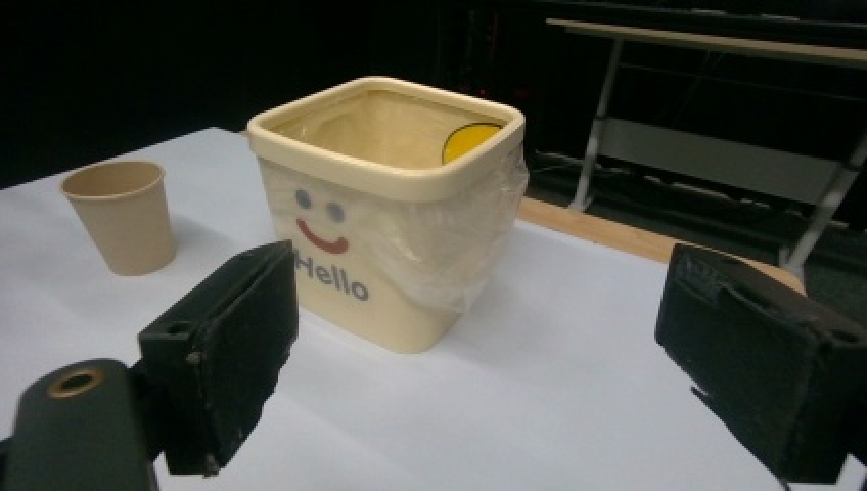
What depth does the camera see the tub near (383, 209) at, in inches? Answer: 10.2 in
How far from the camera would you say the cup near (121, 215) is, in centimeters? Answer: 34.8 cm
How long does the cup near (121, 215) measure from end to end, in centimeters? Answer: 10.0 cm
